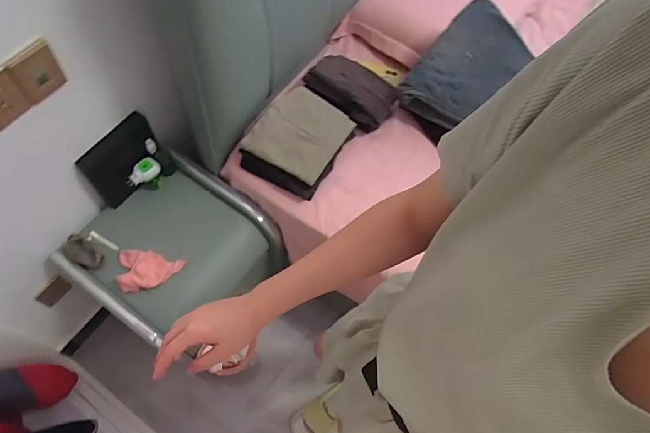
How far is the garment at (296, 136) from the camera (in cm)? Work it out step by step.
Opposite edges: (321, 97), (271, 165)
Actual size ~ 20.6 cm
Apparent size = sqrt((321 - 271)**2 + (165 - 97)**2) = 84 px
Focal length ~ 380 px
Distance = focal length * actual size / apparent size = 380 * 20.6 / 84 = 93.2 cm
